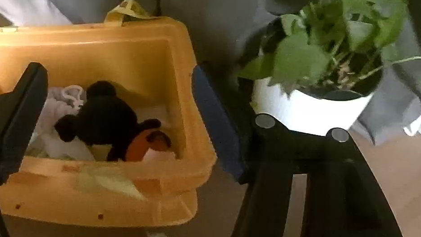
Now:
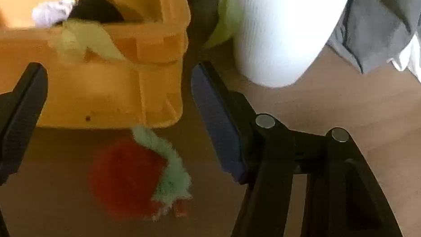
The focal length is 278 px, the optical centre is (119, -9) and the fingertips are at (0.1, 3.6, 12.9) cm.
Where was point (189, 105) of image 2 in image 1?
[202, 198]
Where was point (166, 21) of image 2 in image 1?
[190, 155]
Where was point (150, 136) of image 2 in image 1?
out of view
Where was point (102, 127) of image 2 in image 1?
[115, 226]
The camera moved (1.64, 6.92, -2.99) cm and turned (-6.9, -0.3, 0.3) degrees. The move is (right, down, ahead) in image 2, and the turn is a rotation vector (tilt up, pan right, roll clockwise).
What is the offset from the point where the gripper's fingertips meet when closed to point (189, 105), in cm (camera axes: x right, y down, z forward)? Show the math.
In image 1: (202, 198)
Lens distortion: too large to triangulate
Depth by eye: about 29.2 cm
Right of the camera: about 8.1 cm
Down from the camera: about 13.0 cm
Offset = (right, down, depth) - fingertips = (8.1, 13.0, 29.2) - (0.1, 3.6, 12.9) = (8.0, 9.4, 16.3) cm
If I closed now, would that point be between the fingertips? no
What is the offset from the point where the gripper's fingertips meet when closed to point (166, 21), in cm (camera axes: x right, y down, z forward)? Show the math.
In image 1: (190, 155)
Lens distortion: too large to triangulate
Depth by eye: about 20.5 cm
Right of the camera = (x - centre x) * depth / focal length = (166 - 119) * 20.5 / 278 = 3.5 cm
Down from the camera = (y - centre y) * depth / focal length = (21 - (-9)) * 20.5 / 278 = 2.2 cm
Offset = (right, down, depth) - fingertips = (3.5, 2.2, 20.5) - (0.1, 3.6, 12.9) = (3.4, -1.4, 7.6) cm
If I closed now, would that point be between the fingertips? no
